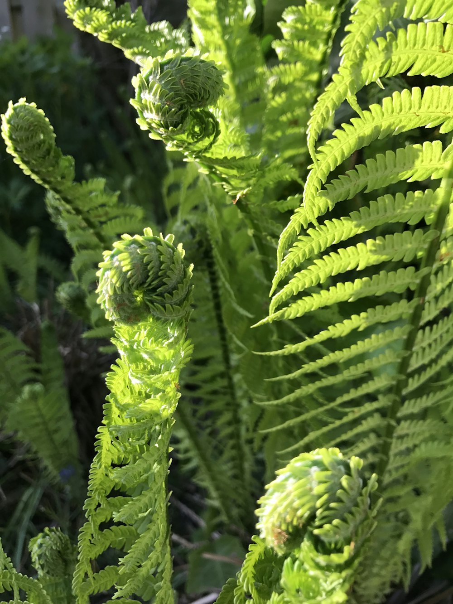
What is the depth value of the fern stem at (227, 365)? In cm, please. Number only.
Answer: 57.7
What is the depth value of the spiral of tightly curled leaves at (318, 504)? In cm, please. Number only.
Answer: 30.4
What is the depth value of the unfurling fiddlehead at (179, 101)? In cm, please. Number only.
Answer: 35.9
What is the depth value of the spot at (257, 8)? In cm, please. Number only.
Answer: 58.8
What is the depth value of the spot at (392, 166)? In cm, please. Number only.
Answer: 37.7
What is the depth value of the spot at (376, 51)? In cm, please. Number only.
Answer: 33.4
